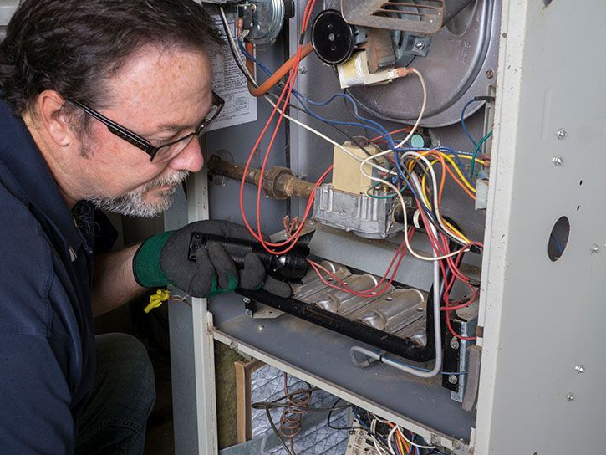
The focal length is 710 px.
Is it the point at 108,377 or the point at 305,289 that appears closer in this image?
the point at 305,289

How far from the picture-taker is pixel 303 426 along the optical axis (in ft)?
5.52

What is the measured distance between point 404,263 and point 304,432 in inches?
23.6

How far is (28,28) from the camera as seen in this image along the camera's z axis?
3.60ft

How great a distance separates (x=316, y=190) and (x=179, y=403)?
0.63 metres

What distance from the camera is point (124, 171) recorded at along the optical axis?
1.14m

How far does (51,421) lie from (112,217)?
152 centimetres

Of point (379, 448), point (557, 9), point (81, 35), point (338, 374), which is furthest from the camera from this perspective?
point (379, 448)

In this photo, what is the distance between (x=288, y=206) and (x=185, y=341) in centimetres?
37

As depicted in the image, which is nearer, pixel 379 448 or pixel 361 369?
pixel 361 369

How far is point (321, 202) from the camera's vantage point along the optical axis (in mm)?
1245

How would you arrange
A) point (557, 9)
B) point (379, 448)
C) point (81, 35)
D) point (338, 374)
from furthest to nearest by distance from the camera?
point (379, 448) → point (338, 374) → point (81, 35) → point (557, 9)

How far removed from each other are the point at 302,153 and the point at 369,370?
0.51m

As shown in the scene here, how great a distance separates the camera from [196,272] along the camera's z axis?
51.0 inches

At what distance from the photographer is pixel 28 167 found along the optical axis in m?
1.06

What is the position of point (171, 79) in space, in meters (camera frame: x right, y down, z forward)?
(-0.19, -0.22, 1.04)

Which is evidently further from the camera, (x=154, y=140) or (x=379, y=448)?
(x=379, y=448)

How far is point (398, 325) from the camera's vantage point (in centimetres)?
120

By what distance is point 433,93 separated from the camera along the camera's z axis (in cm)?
117

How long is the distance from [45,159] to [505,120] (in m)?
0.71

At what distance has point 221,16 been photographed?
1.26 meters

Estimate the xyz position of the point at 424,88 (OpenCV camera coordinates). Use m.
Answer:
(0.18, -0.21, 1.08)

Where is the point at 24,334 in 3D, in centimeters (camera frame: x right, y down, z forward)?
(-35, 14, 90)
